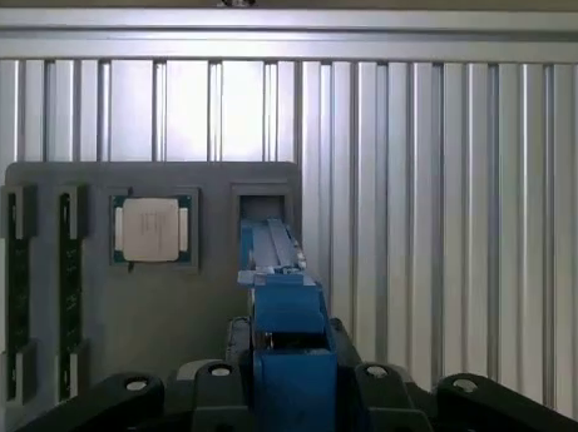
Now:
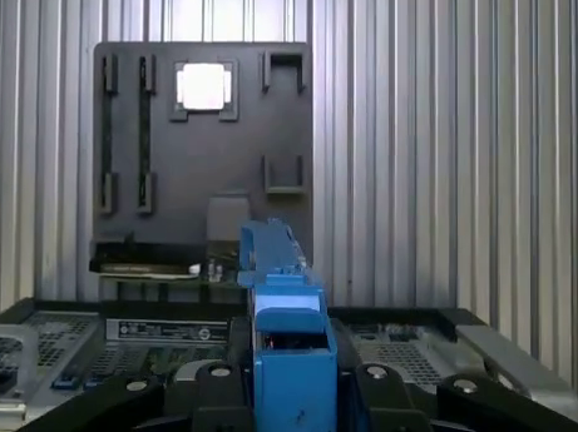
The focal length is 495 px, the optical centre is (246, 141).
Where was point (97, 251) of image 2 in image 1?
out of view
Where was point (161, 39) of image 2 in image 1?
[96, 156]
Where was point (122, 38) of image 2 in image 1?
[45, 151]
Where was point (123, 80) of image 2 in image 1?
[47, 213]
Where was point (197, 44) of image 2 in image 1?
[145, 164]
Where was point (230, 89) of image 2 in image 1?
[186, 233]
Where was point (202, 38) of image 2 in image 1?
[152, 151]
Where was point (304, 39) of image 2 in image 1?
[289, 156]
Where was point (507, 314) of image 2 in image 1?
out of view
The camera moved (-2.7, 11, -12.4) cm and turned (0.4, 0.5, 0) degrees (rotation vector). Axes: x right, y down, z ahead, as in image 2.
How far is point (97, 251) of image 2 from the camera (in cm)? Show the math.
Match in image 1: out of view, so can't triangulate
Estimated depth ≈ 41.1 cm
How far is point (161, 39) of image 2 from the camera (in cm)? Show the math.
Match in image 1: (96, 156)
Lens distortion: small
With the camera's turn undone = (96, 156) rotated by (-0.4, -0.5, 0) degrees = (91, 160)
Shift in y = 160 − 39 = 121 px
Pixels from centre = 160 − 141 = 19 px
Depth = (focal length × move down − pixels from centre × move ahead) ÷ shift = (495 × 11 − 19 × (-12.4)) ÷ 121 = (5445 − (-235.6)) ÷ 121 = 5680.6 ÷ 121 = 46.9 cm
